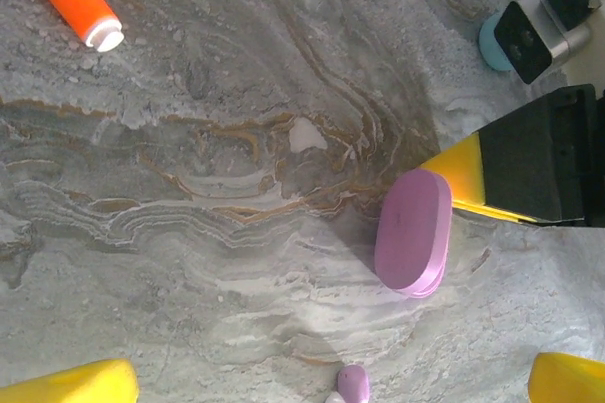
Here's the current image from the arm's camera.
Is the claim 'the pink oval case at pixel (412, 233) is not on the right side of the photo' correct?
No.
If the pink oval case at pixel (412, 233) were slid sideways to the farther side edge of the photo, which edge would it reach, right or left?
Left.
